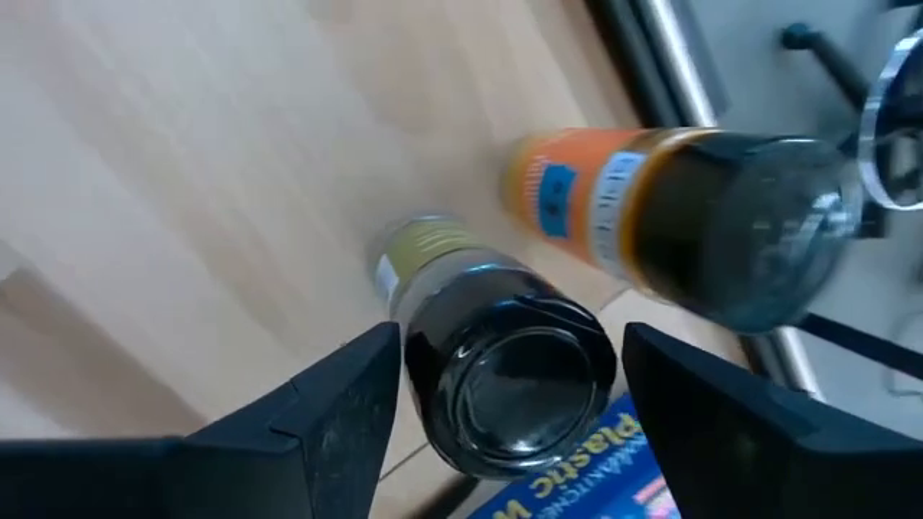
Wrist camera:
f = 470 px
> What left-right and up-down translation of the end effector aligns it with the orange-labelled jar at [633, 202], leaving depth alone?
Approximately 3.1 centimeters right and 2.8 centimeters up.
> sideways move needed to align with the black-capped spice jar at [508, 378]?
Roughly 0.3 centimeters left.
> Need depth of the black-capped spice jar at [508, 378] from the camera.
The camera is 9.3 centimeters from the black-capped spice jar at [508, 378].
> how much further forward from the jaw tips to the orange-labelled jar at [633, 202]
Approximately 2.1 centimeters.
